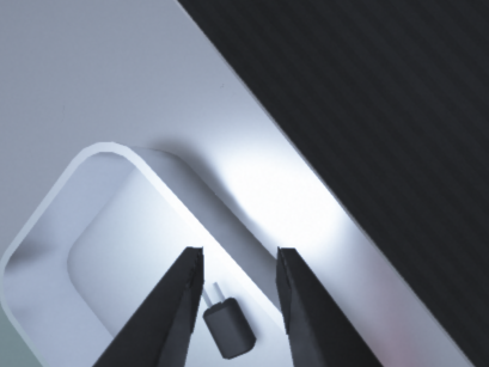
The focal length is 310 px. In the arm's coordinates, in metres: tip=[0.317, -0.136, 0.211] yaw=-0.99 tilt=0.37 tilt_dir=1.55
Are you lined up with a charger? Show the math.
Charger: pixel (227, 325)
Going straight down, the gripper lands at: (285, 227)
Error right in the image: about -0.039 m
Error up in the image: about -0.075 m
Image right, in the arm's axes = (cos(yaw), sin(yaw)) = (cos(-0.99), sin(-0.99)) = (0.549, -0.836)
Image up, in the arm's axes = (-sin(yaw), cos(yaw)) = (0.836, 0.549)
Move = error right * image right + error up * image up = -0.039 * (0.549, -0.836) + (-0.075) * (0.836, 0.549) = (-0.084, -0.009) m
New position = tip + move = (0.317, -0.136) + (-0.084, -0.009) = (0.233, -0.145) m
Distance to move = sqrt((-0.084)^2 + (-0.009)^2) = 0.084 m
Lined up (within 0.02 m)? 0.084 >= 0.02, so no
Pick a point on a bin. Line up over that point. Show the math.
Bin: pixel (105, 277)
Going straight down, the gripper lands at: (285, 227)
Error right in the image: about -0.168 m
Error up in the image: about -0.057 m
Image right, in the arm's axes = (cos(yaw), sin(yaw)) = (cos(-0.99), sin(-0.99)) = (0.549, -0.836)
Image up, in the arm's axes = (-sin(yaw), cos(yaw)) = (0.836, 0.549)
Move = error right * image right + error up * image up = -0.168 * (0.549, -0.836) + (-0.057) * (0.836, 0.549) = (-0.140, 0.109) m
New position = tip + move = (0.317, -0.136) + (-0.140, 0.109) = (0.177, -0.027) m
Distance to move = sqrt((-0.140)^2 + 0.109^2) = 0.177 m
Lined up already (within 0.02 m)? 0.177 >= 0.02, so no
